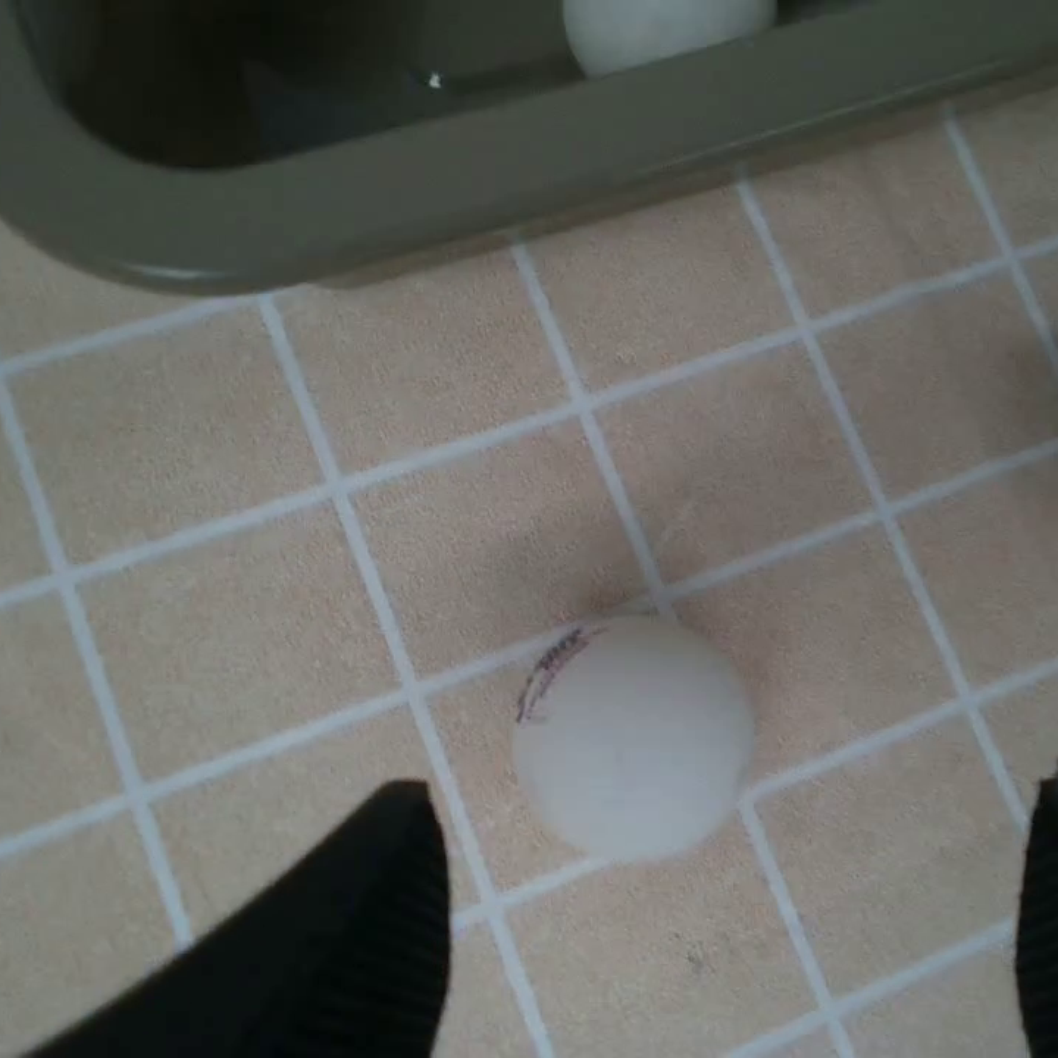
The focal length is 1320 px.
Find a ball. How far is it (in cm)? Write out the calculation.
Location: (631, 744)
Opposite edges: (634, 617), (634, 860)
Span in the image = 860 − 617 = 243 px
Physical span ≈ 3.8 cm
Depth = focal length × physical span ÷ span in the image = 1320 × 3.8 ÷ 243 = 20.6 cm
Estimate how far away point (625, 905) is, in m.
0.232
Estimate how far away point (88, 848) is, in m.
0.220
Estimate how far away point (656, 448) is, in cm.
25.2
